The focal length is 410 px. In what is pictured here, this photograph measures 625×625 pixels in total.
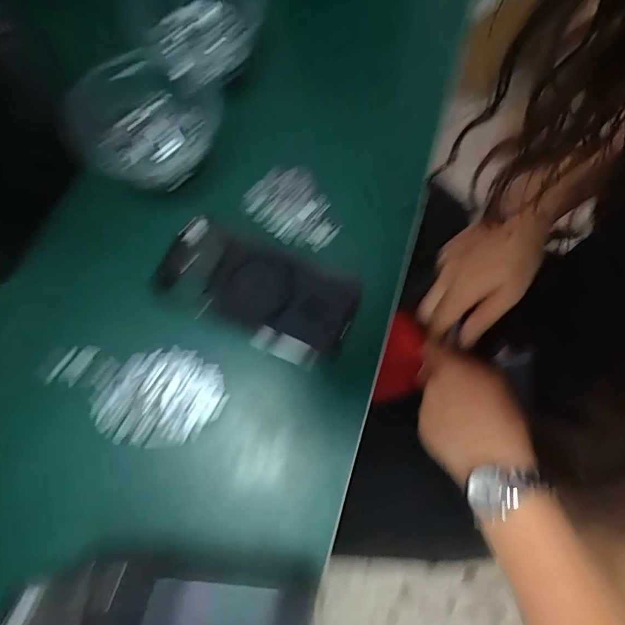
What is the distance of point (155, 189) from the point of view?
1.161ft

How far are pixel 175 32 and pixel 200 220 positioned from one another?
0.638ft

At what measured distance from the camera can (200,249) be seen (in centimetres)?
32.6

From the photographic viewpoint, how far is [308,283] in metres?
0.33

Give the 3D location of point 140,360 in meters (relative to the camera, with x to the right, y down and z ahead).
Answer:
(-0.133, 0.037, 0.318)

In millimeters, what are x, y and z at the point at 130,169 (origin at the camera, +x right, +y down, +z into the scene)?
(-151, -119, 342)

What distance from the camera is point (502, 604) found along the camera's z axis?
94.6 centimetres

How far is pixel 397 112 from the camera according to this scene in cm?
80.3

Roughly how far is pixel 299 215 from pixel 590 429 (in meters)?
0.34

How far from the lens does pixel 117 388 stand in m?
0.31

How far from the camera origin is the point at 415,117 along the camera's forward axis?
84.2 cm

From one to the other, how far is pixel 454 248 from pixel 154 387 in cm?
27.6

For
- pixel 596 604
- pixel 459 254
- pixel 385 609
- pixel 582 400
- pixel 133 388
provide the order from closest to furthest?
pixel 596 604
pixel 133 388
pixel 459 254
pixel 582 400
pixel 385 609

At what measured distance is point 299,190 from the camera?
359mm

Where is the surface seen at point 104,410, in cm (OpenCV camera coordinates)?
(-15.2, 7.1, 29.9)

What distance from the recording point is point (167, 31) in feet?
1.25

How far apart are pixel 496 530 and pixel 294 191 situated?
0.974ft

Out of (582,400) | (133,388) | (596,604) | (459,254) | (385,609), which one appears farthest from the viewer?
(385,609)

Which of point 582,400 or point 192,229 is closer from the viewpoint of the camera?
point 192,229

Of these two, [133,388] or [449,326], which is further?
[449,326]

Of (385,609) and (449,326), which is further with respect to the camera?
(385,609)

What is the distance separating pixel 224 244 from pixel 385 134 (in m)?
0.61

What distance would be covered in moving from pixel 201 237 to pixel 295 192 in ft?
0.30
